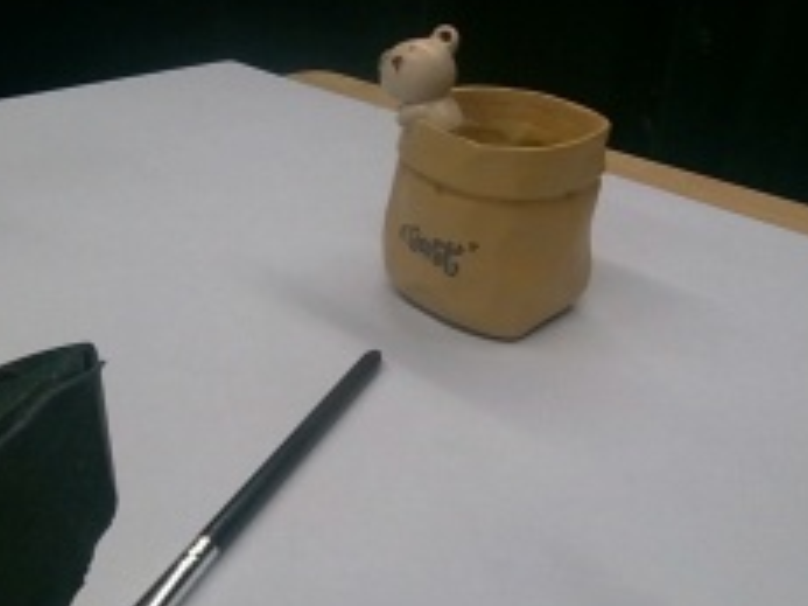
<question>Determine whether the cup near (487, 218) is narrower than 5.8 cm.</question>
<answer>no</answer>
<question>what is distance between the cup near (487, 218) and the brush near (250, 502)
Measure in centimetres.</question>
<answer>12.6 cm</answer>
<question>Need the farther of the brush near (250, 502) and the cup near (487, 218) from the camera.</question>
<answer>the cup</answer>
